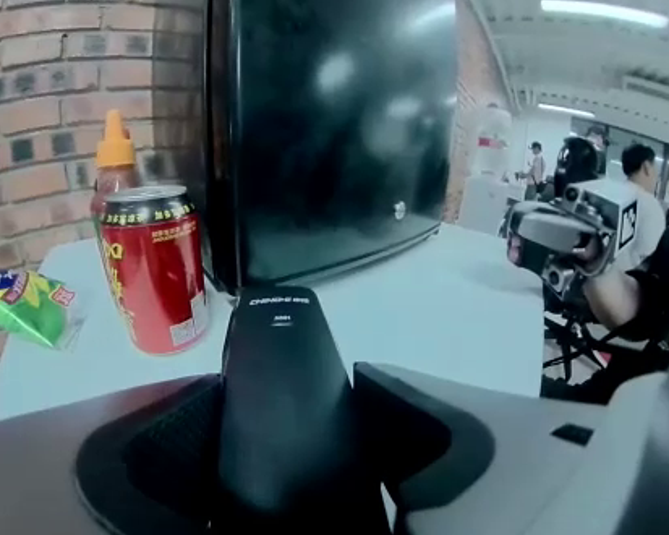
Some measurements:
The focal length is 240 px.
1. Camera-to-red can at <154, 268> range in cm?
12.3
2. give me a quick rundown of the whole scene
A white table holds a red can, an orange-capped bottle, a green packet and a large glossy black appliance-like box, with a brick wall behind. On the right, a hand holds a device with a black and white marker on it. People and a water dispenser are in the room behind, under ceiling lights.
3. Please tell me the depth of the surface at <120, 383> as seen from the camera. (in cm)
12.0
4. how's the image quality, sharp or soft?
It's a bit soft and hazy overall, with wide-angle distortion and light reflections on the black glossy panel.
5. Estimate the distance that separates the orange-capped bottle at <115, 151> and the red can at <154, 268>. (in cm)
10.8
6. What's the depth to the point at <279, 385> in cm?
9.8
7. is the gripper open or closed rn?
I can't tell for sure, since the dark parts at the bottom of the frame don't clearly show separate jaws.
